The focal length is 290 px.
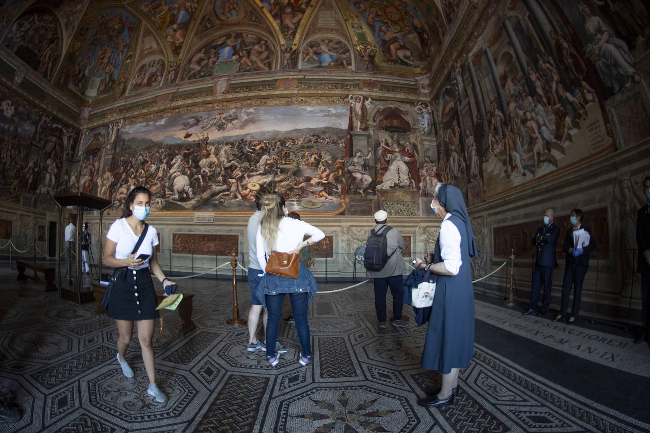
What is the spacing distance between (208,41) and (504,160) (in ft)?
42.9

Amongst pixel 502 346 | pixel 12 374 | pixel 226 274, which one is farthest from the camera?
pixel 226 274

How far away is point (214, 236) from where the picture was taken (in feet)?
38.5

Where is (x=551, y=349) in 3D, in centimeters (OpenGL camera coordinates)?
(271, -159, -350)

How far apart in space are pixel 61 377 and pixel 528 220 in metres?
8.67

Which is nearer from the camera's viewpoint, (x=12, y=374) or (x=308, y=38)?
(x=12, y=374)

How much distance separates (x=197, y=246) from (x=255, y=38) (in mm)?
9434

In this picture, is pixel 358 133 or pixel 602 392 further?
pixel 358 133

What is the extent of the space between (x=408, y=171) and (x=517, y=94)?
505 centimetres

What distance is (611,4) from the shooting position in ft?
14.7

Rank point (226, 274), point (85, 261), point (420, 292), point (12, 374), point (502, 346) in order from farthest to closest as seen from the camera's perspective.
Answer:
point (226, 274) > point (85, 261) > point (502, 346) > point (12, 374) > point (420, 292)

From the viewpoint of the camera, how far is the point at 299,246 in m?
2.81

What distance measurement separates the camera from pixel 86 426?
2.04m

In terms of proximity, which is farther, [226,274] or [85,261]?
[226,274]

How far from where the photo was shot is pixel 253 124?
1224 cm

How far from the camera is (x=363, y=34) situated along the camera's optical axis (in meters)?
12.4

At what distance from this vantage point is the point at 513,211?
7652 mm

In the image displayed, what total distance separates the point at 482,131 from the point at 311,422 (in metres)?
8.93

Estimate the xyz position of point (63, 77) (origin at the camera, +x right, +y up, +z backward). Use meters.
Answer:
(-11.76, 6.27, -13.17)

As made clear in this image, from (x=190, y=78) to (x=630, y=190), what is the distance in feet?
49.1

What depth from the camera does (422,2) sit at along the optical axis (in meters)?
10.8

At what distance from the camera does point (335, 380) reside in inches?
108

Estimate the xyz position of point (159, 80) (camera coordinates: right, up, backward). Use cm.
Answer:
(-765, 630, -1352)
